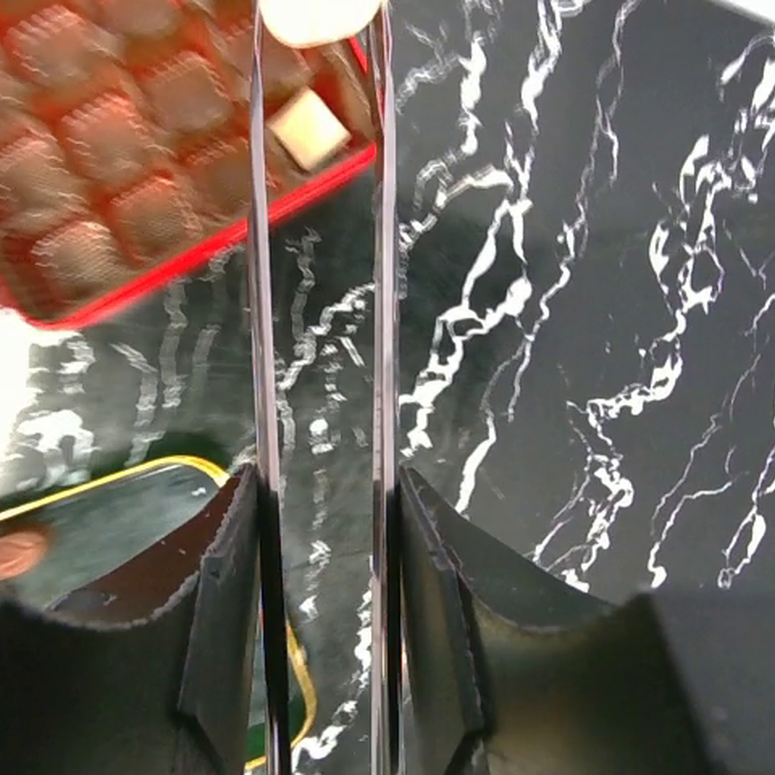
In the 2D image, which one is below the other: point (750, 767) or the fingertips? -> point (750, 767)
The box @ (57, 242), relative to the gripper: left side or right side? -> left
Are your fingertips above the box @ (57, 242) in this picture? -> no
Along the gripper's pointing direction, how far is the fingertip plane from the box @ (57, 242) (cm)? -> 17.4
